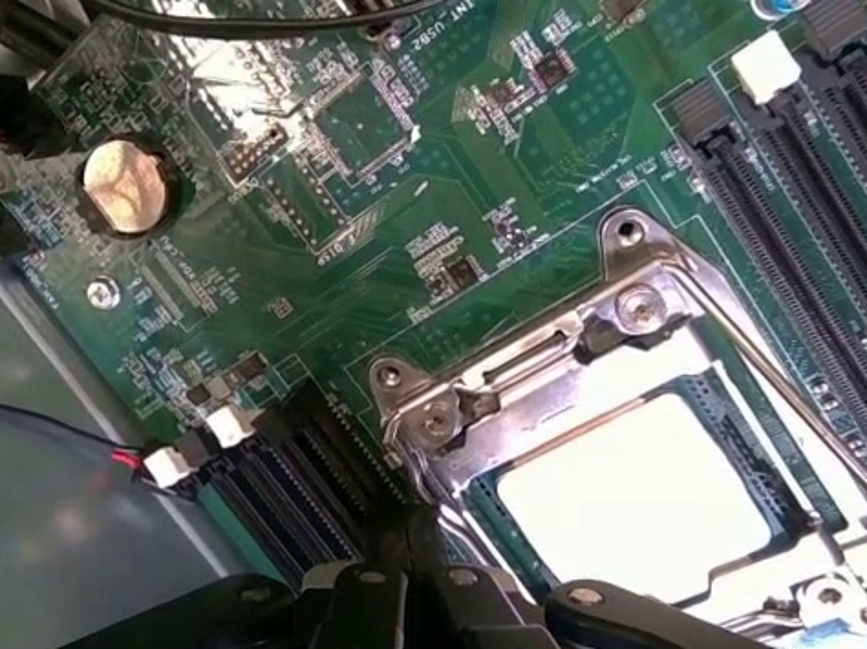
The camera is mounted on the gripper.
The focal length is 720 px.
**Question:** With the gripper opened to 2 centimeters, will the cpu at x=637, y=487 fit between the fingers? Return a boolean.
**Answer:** false

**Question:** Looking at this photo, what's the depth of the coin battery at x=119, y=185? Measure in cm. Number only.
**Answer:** 15.5

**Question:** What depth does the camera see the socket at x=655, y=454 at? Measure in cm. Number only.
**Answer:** 14.1

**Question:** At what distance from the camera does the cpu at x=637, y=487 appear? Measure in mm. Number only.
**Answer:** 144

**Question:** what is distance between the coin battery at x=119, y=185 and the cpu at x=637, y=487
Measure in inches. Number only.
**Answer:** 4.9

